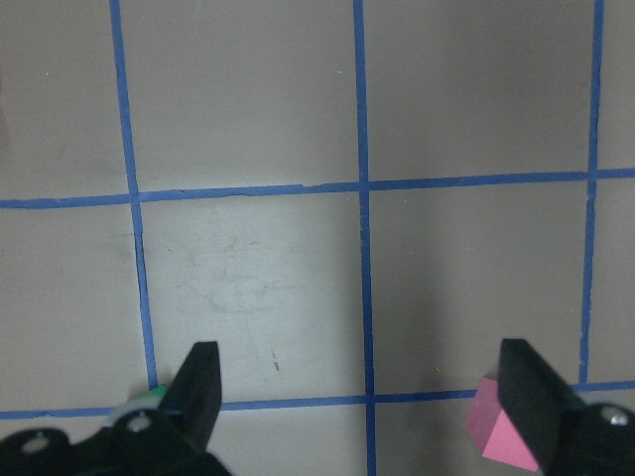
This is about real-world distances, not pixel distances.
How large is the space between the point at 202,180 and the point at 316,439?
1.031ft

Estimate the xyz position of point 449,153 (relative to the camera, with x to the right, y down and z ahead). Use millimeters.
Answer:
(128, -86, 479)

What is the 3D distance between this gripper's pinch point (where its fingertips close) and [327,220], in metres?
0.334

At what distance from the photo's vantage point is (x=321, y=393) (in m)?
0.518

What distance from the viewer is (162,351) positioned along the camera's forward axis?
508 mm

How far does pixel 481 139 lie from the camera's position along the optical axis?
477mm

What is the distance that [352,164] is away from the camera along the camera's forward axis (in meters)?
0.479

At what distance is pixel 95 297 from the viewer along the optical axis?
0.497m

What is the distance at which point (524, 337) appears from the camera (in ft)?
1.679

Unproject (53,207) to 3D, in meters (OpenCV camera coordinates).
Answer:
(-0.283, -0.030, 0.481)

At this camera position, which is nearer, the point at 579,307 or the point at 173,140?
the point at 173,140

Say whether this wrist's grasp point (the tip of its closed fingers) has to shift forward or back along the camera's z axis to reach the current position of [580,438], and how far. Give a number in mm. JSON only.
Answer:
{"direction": "back", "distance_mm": 67}

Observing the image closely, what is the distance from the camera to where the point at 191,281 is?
0.496 m

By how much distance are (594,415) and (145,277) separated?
467 millimetres

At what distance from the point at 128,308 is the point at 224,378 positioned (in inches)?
5.07

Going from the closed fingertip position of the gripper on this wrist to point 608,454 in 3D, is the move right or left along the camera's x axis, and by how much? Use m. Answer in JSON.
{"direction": "right", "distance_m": 0.041}

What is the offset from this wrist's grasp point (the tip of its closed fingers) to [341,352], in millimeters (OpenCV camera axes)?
(6, 89, 352)

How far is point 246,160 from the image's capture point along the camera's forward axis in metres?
0.477

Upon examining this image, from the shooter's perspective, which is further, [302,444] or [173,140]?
[302,444]

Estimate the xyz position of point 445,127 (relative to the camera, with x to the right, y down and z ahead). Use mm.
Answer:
(123, -111, 475)

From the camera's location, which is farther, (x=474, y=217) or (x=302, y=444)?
(x=302, y=444)

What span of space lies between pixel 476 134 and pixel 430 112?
0.053 meters

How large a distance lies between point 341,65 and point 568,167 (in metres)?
0.257

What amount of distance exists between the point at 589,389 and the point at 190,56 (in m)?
0.561

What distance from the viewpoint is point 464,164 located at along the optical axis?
48.1 cm
